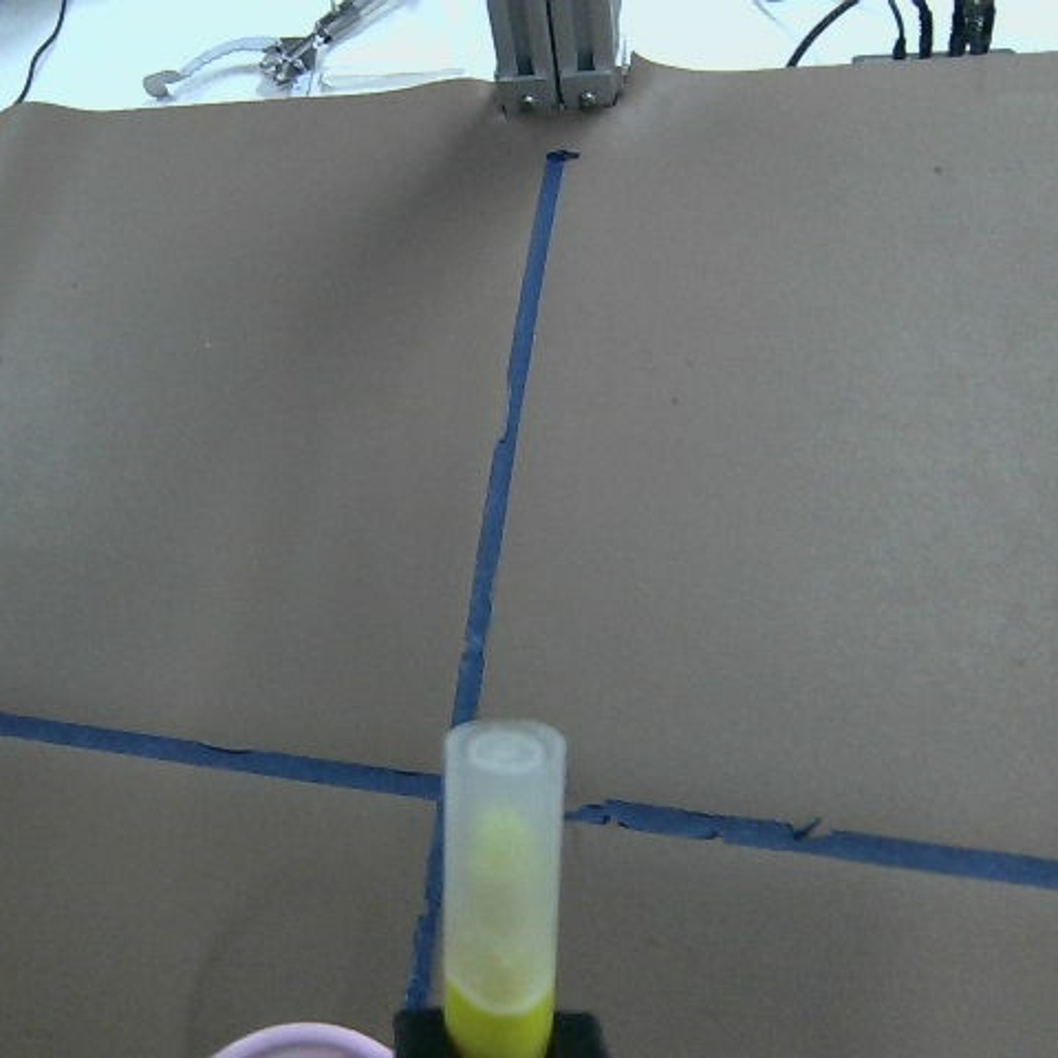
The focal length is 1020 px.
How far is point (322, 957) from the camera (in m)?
0.381
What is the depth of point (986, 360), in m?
0.433
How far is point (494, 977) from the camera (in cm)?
13.8
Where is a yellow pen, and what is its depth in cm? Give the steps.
Position in the image: (505, 765)
Opposite edges: (443, 886), (558, 892)
Apparent span = √((558 - 443)² + (892 - 886)²) = 115 px
Actual span ≈ 1.6 cm
Depth = focal length × actual span / apparent span = 1020 × 1.6 / 115 = 14.2 cm
